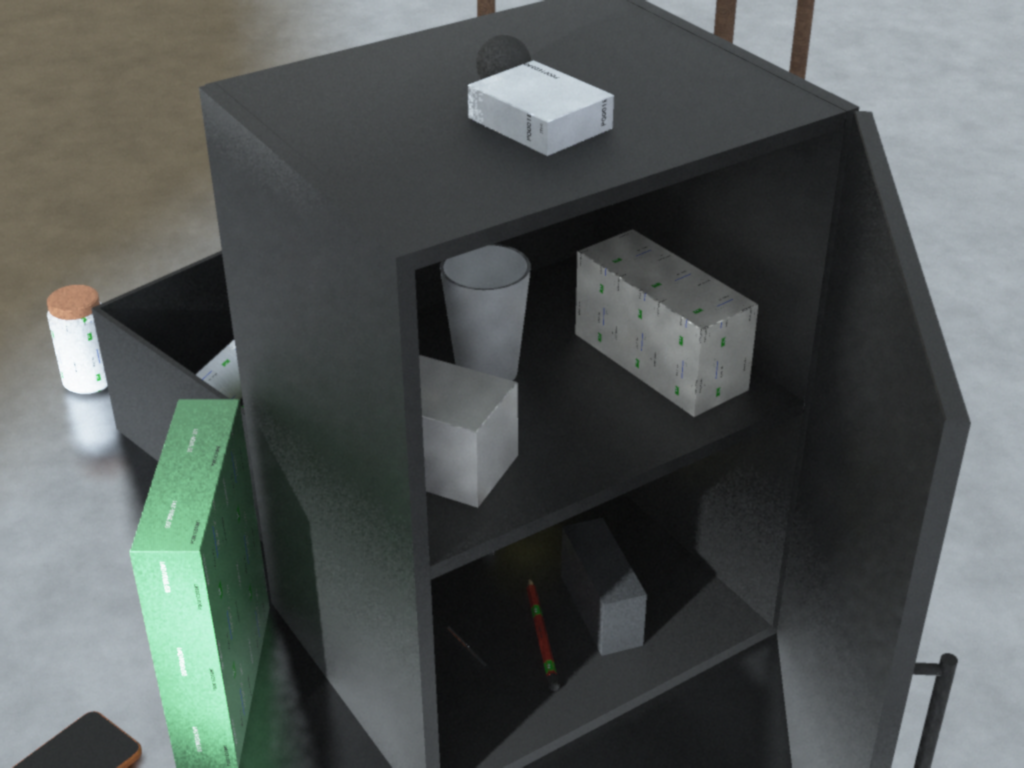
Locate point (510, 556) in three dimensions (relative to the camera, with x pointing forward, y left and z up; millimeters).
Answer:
(1489, 2, -180)

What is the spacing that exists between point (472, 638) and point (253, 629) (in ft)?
0.692

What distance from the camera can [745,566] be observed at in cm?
141.2

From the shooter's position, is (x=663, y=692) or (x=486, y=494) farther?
(x=663, y=692)

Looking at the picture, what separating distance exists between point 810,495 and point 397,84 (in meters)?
0.492

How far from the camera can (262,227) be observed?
1.106 m

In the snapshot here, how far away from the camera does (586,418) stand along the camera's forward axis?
1.228 metres

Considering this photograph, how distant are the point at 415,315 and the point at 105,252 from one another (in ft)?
3.948

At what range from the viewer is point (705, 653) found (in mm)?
1377

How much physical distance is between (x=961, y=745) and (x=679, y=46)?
0.677 metres

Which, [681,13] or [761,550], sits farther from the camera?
[681,13]

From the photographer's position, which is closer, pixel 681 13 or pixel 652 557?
pixel 652 557

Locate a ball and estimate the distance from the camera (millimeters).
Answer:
[501, 55], 1087 millimeters

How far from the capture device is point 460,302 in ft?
3.957

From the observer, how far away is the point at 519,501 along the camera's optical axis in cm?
113.9

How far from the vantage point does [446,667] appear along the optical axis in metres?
1.364

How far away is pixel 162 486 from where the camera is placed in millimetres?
1194

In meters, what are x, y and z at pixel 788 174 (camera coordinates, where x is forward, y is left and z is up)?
(1.166, -0.226, 0.171)
